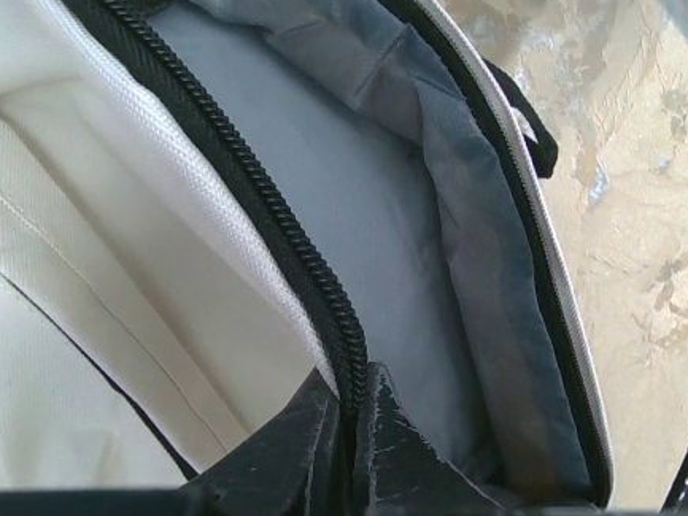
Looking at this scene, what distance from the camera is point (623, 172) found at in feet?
1.070

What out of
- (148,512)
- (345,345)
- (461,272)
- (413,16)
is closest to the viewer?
(148,512)

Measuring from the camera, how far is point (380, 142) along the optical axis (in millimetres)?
268

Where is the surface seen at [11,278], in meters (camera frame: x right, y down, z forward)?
(-0.114, 0.007, 0.222)

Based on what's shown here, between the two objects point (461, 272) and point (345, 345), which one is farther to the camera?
point (461, 272)

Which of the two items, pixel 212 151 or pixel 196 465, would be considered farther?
pixel 196 465

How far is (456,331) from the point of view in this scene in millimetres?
273

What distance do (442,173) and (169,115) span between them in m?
0.150

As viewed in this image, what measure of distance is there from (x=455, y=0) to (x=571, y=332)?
16.4 cm

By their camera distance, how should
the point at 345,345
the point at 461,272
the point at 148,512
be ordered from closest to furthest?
1. the point at 148,512
2. the point at 345,345
3. the point at 461,272

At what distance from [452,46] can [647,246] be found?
0.185 m

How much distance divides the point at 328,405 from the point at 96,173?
6.36 inches

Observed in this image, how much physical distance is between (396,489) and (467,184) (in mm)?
177

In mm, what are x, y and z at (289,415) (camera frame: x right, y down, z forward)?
(-9, 27, 106)

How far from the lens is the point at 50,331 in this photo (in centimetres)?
22.7

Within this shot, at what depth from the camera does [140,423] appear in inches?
9.19

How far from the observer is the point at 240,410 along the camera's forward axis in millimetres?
243

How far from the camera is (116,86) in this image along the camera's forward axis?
0.383ft

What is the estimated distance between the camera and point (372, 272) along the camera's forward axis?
0.266 m

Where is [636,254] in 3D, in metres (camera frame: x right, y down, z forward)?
(0.162, -0.002, 0.331)

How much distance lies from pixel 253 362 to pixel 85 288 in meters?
0.067

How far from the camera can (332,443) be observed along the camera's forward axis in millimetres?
97

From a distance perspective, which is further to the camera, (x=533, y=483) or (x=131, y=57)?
(x=533, y=483)
